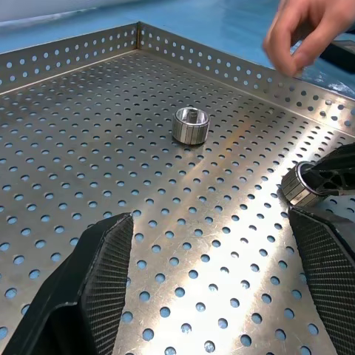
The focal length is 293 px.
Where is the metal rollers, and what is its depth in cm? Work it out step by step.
Location: (191, 125)
Edge pixels: (186, 144), (194, 108)
Apparent span = sqrt((194 - 186)^2 + (144 - 108)^2) = 37 px
Actual span ≈ 3.6 cm
Distance = focal length * actual span / apparent span = 293 * 3.6 / 37 = 28.5 cm
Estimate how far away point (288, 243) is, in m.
0.206
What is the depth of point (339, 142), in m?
0.324
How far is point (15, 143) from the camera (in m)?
0.258
